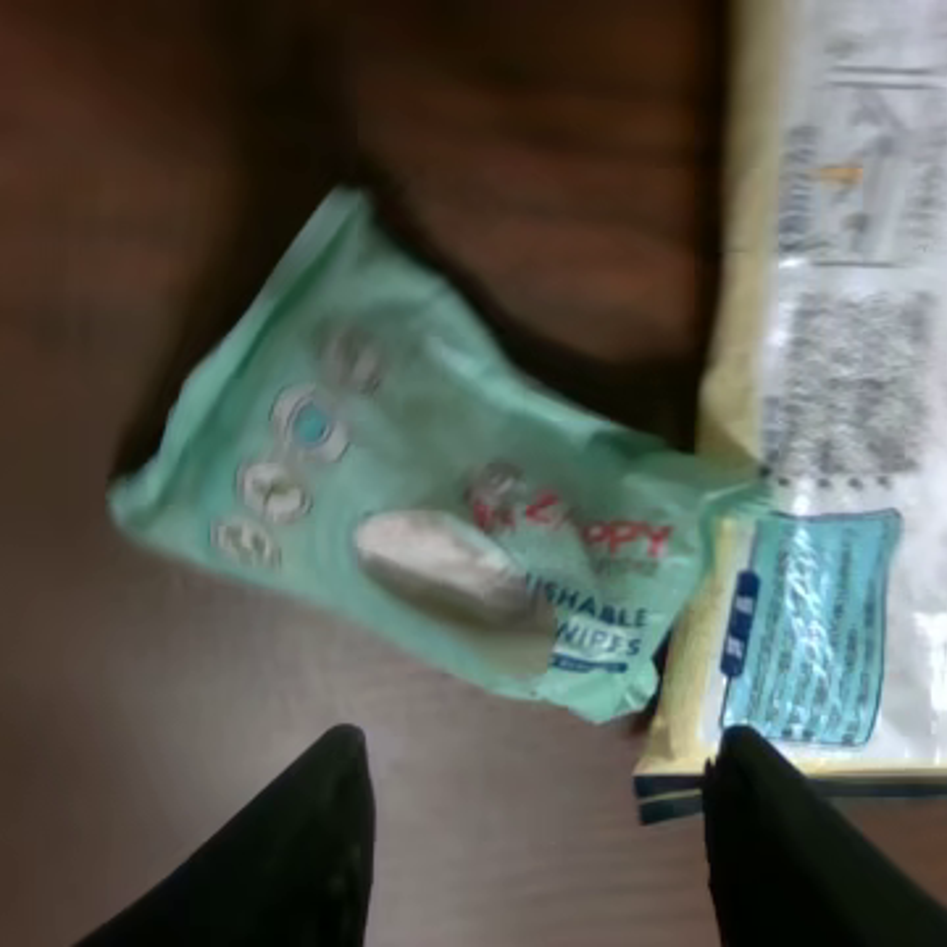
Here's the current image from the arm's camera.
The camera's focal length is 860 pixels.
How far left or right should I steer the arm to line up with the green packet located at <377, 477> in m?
0.027 meters left or so.
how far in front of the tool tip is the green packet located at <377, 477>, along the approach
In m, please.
The green packet located at <377, 477> is 0.069 meters ahead.
